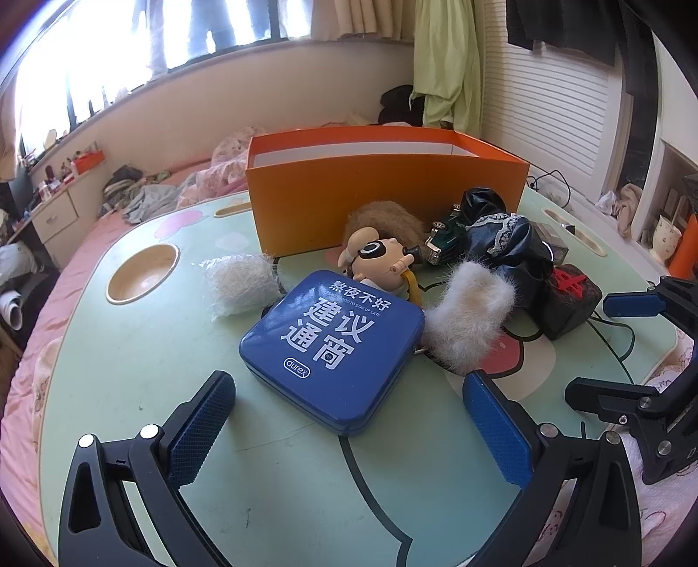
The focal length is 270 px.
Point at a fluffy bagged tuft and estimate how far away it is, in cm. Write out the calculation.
Location: (240, 284)
Endpoints: (235, 254), (249, 312)
Apparent size = √((249 − 235)² + (312 − 254)²) = 60 px
Physical size ≈ 3.0 cm
Depth = focal length × physical size ÷ apparent size = 270 × 3.0 ÷ 60 = 13.5 cm
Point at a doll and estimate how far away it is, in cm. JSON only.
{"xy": [375, 257], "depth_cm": 12.9}
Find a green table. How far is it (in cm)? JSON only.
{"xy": [130, 358], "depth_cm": 11.2}
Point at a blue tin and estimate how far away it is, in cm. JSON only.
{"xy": [334, 349], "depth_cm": 9.6}
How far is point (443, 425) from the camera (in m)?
0.09
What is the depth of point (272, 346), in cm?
9.8
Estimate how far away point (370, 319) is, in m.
0.10
